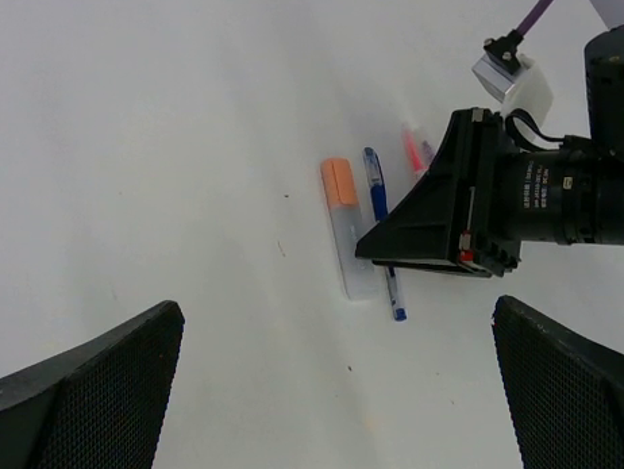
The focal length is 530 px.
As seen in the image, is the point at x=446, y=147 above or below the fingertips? In the image, the point at x=446, y=147 is above the fingertips.
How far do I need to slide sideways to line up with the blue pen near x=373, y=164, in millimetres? Maybe 31 millimetres right.
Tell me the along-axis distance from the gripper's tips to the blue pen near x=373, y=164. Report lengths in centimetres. Close to 25.6 centimetres.
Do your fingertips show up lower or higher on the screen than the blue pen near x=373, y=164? The fingertips are lower in the shot.
